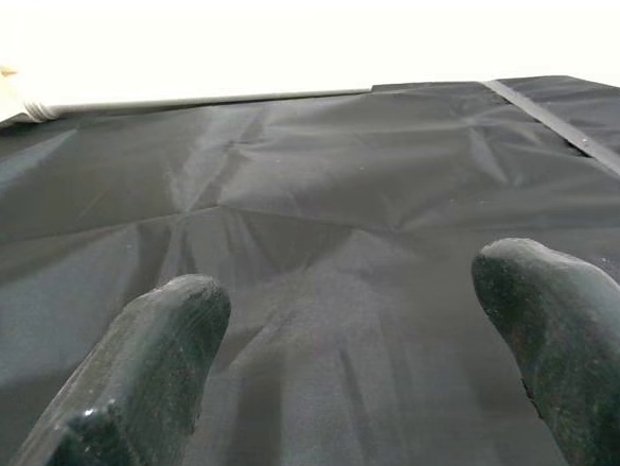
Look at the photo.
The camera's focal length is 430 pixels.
front-most of the spot at pixel (217, 161), the spot at pixel (242, 6): The spot at pixel (217, 161)
the spot at pixel (344, 107) distance to camera: 45.2 cm
dist the spot at pixel (535, 121) to the spot at pixel (234, 234): 32.0 cm
3D dist the spot at pixel (217, 161) to the spot at pixel (550, 84): 38.6 cm
distance from camera to the spot at pixel (497, 155): 33.2 cm
the spot at pixel (535, 121) depth: 40.6 cm
